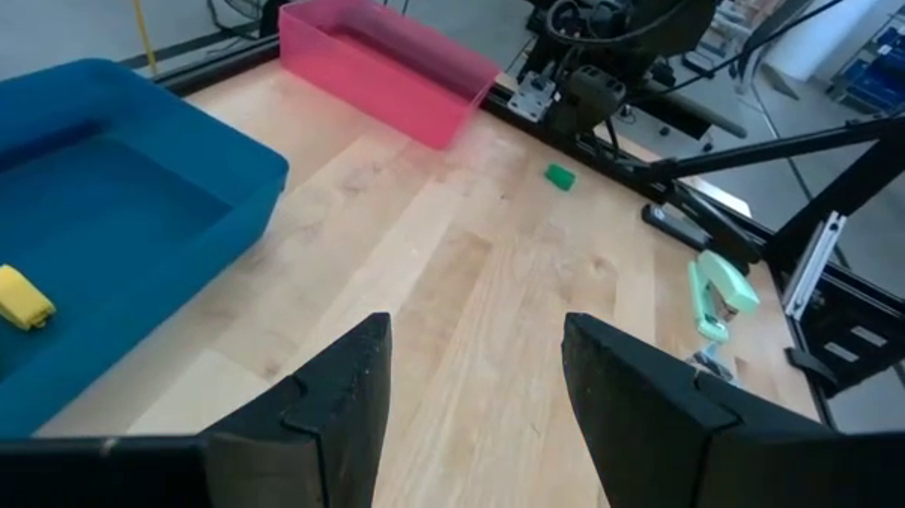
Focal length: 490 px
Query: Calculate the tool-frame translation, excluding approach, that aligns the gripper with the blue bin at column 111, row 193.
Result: 25.6 centimetres left, 3.6 centimetres down
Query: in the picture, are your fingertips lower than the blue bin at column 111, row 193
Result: yes
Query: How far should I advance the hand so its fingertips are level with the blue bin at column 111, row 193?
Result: 26.8 centimetres
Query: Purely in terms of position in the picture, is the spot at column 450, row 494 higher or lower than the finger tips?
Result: lower
